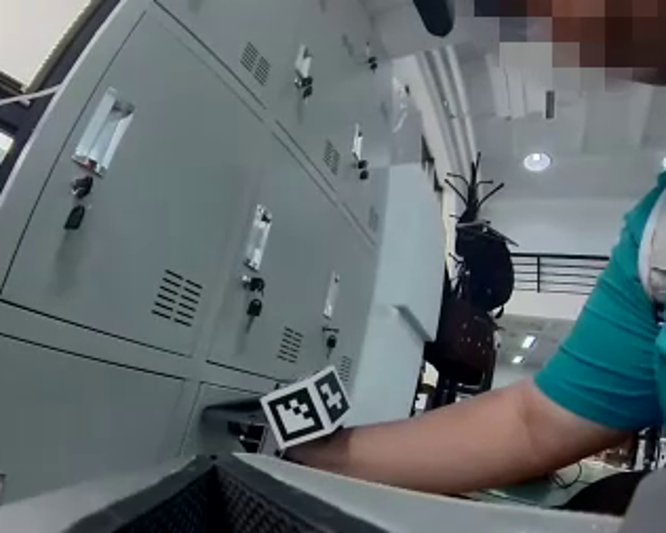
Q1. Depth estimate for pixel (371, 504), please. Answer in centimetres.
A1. 7.3 cm

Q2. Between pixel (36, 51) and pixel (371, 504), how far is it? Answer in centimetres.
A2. 131.9 cm

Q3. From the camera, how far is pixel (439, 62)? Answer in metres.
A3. 4.180 m

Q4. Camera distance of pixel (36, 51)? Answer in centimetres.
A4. 62.8 cm

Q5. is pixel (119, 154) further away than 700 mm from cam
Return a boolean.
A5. False

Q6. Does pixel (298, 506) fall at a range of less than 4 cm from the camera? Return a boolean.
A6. False

